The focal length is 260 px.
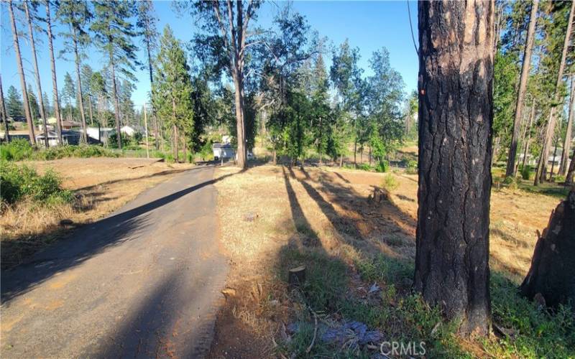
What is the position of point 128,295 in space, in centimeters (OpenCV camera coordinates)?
(-211, 154, 348)

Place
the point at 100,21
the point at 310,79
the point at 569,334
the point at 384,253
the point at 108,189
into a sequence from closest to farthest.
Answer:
1. the point at 569,334
2. the point at 384,253
3. the point at 108,189
4. the point at 310,79
5. the point at 100,21

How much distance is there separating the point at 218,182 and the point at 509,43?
79.6 ft

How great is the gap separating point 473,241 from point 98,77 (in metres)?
42.9

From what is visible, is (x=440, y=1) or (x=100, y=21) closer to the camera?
(x=440, y=1)

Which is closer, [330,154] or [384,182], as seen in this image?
[384,182]

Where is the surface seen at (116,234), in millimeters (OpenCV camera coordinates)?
(-3816, 1224, 5840)

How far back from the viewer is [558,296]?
8.34 ft

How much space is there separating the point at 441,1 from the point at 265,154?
39.3m

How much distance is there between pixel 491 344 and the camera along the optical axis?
221cm

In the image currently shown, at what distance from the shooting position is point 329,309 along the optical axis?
9.81 feet

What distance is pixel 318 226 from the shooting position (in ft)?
20.4

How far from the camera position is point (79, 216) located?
22.9 ft

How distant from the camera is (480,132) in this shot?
2295 millimetres

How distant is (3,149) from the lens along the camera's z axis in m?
17.0

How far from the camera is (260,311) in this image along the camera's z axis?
304 centimetres

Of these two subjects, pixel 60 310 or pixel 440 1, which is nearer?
pixel 440 1

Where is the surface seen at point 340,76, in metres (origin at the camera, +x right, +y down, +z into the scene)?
(6.51, -12.72, 32.34)

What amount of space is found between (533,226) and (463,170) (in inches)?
303

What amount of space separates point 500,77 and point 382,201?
37.2ft

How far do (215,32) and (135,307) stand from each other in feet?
67.6

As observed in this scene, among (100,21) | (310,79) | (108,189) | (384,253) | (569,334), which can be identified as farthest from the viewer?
(100,21)

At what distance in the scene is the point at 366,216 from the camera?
7.43 metres
